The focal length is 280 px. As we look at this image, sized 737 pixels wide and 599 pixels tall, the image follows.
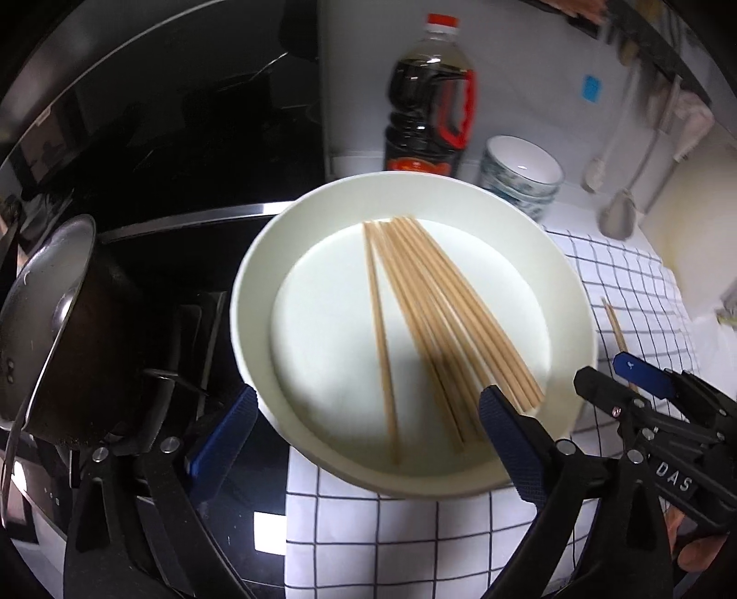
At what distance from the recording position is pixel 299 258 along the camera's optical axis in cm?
26.9

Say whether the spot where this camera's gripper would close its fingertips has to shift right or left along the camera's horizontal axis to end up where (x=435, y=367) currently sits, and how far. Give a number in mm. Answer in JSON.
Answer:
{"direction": "right", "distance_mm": 54}

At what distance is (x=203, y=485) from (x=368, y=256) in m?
0.244

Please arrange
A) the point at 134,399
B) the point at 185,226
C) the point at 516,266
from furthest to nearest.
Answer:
the point at 185,226 > the point at 516,266 > the point at 134,399

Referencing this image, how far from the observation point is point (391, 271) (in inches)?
10.45

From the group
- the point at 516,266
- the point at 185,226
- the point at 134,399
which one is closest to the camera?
the point at 134,399

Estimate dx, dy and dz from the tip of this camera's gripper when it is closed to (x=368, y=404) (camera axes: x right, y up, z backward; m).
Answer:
(0.000, -0.036, -0.071)

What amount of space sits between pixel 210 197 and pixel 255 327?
0.245 metres

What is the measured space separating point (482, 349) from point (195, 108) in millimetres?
392

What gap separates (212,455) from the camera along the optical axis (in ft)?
0.221

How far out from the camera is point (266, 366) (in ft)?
0.663

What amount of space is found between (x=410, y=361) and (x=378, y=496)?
0.364 feet

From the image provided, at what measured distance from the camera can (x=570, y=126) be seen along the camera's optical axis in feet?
0.970

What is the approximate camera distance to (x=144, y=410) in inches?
6.46

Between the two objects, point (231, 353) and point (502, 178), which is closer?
point (231, 353)

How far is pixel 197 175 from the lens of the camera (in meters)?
0.291

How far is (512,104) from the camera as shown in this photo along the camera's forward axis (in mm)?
291

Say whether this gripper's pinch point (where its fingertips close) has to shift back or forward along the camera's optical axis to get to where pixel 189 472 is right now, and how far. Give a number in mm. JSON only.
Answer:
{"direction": "back", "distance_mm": 73}

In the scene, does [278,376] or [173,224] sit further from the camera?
[173,224]

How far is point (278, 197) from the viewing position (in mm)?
339

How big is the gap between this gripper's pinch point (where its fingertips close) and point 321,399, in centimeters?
8.5

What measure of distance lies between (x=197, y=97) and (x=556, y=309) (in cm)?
43.9

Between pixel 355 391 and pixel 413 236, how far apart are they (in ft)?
0.559

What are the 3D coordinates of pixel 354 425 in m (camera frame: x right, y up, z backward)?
(-0.010, -0.084, -0.193)

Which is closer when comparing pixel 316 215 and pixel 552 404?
pixel 552 404

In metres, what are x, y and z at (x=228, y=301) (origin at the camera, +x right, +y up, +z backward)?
(-0.147, 0.007, -0.271)

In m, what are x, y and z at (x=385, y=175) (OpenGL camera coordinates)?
(0.017, 0.136, -0.267)
